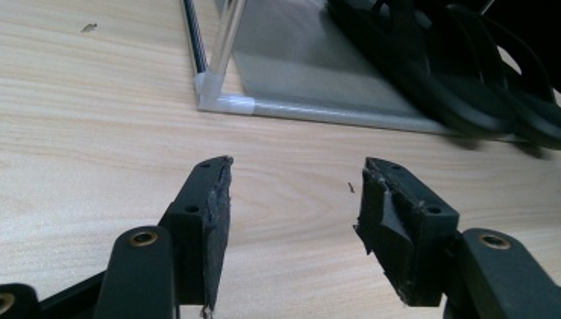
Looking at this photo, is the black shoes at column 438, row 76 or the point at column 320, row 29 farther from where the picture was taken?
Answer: point at column 320, row 29
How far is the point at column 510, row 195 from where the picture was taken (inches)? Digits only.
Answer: 10.7
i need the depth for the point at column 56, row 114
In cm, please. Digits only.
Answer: 16.2
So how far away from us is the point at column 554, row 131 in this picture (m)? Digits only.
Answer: 0.316
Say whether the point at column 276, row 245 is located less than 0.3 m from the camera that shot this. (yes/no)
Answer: yes
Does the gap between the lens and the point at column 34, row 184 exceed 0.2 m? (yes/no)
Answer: no
